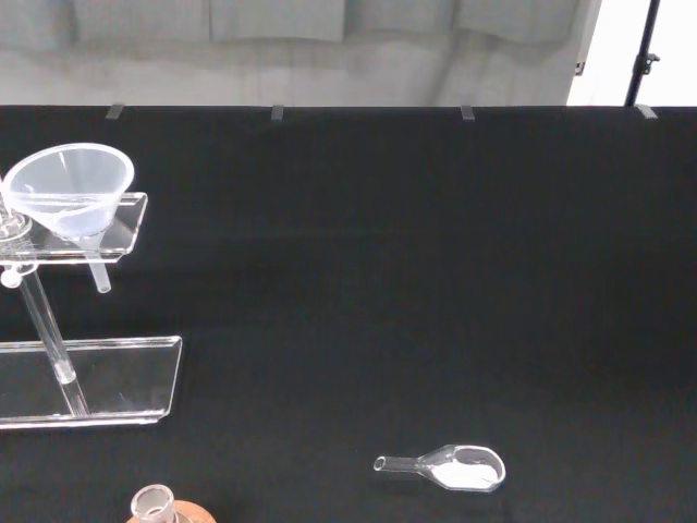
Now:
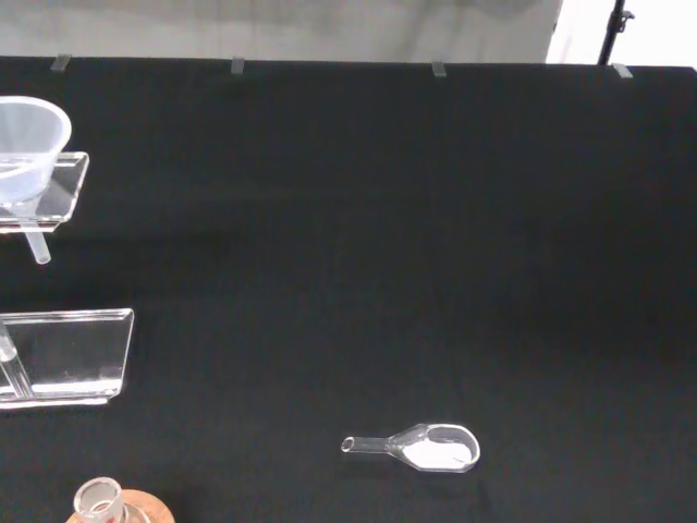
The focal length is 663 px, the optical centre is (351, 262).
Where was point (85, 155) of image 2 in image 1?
[144, 195]
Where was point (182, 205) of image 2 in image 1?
[225, 241]
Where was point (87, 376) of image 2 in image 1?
[140, 398]
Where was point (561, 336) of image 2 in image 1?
[585, 364]
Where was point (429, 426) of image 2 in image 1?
[456, 447]
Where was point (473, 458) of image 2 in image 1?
[499, 478]
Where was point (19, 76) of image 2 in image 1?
[77, 124]
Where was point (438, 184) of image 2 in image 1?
[466, 220]
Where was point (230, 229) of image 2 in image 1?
[269, 263]
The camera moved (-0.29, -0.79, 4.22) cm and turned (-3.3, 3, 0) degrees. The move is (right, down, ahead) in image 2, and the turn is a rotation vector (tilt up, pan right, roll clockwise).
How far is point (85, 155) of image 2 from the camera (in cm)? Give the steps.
Match in image 1: (144, 195)
Lens distortion: small
Corrected for the turn = (144, 195) rotated by (3.3, -3, 0) degrees = (103, 155)
Shift in x = 103 - 85 = 18 px
Pixels from centre = 103 - 351 = -248 px
Depth = (focal length · move right - pixels from centre · move ahead) / shift = (663 · (-0.29) - (-248) · 4.22) / 18 = (-192.27 - (-1046.56)) / 18 = 854.29 / 18 = 47.5 cm
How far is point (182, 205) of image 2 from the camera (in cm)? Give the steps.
Match in image 1: (225, 241)
Lens distortion: small
Corrected for the turn = (225, 241) rotated by (3.3, -3, 0) degrees = (188, 202)
Shift in x = 188 - 182 = 6 px, too small to triangulate
Depth by eye ≈ 73.1 cm
